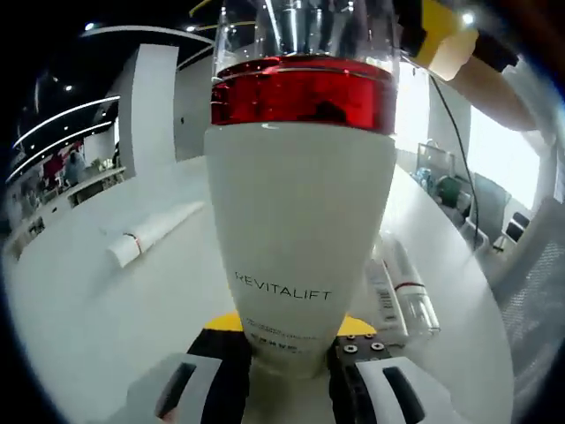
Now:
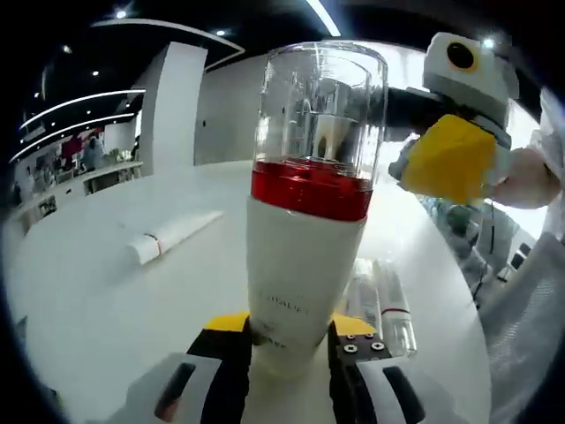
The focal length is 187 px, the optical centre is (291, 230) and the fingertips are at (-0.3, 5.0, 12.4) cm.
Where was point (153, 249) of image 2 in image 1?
[133, 249]
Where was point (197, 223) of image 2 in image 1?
[178, 217]
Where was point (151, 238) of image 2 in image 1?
[130, 238]
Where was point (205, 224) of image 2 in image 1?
[186, 216]
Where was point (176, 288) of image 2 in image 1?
[159, 287]
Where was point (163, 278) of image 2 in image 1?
[147, 278]
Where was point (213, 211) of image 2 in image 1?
[193, 202]
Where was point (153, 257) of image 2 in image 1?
[133, 258]
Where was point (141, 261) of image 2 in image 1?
[121, 264]
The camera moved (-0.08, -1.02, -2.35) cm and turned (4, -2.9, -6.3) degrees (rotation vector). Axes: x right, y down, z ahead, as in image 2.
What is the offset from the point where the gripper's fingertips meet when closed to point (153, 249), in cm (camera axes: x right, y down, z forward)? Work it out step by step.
Same point in image 1: (133, 249)
Lens distortion: too large to triangulate
Depth ≈ 18.1 cm
Right of the camera ≈ -16.7 cm
Down from the camera ≈ 2.3 cm
From the fingertips = (right, down, depth) - fingertips = (-16.7, 2.3, 18.1) - (-0.3, 5.0, 12.4) = (-16.4, -2.7, 5.7) cm
Would closing now pinch that exact spot? no
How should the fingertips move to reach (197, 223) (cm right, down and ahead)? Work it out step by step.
Same point in image 1: (178, 217)
Lens distortion: too large to triangulate
Depth ≈ 27.2 cm
Right of the camera ≈ -15.0 cm
Down from the camera ≈ -1.0 cm
From the fingertips = (right, down, depth) - fingertips = (-15.0, -1.0, 27.2) - (-0.3, 5.0, 12.4) = (-14.7, -6.0, 14.8) cm
Would closing now pinch that exact spot? no
